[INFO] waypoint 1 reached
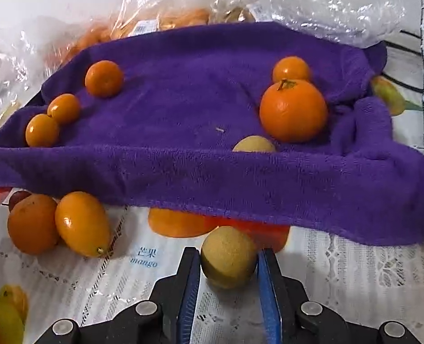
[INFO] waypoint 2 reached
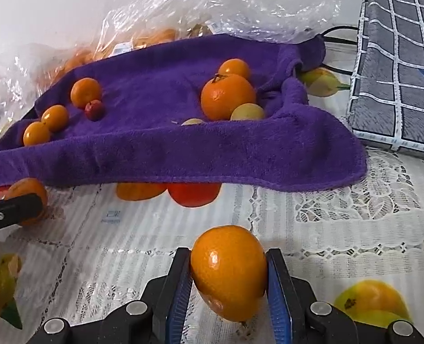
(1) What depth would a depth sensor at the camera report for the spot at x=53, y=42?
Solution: roughly 537 millimetres
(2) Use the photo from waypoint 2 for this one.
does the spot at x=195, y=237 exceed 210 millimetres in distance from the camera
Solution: no
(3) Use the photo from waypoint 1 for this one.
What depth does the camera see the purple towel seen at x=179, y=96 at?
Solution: roughly 241 millimetres
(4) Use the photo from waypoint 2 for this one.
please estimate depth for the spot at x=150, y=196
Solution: roughly 191 millimetres
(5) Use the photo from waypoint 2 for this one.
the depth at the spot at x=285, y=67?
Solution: roughly 216 millimetres
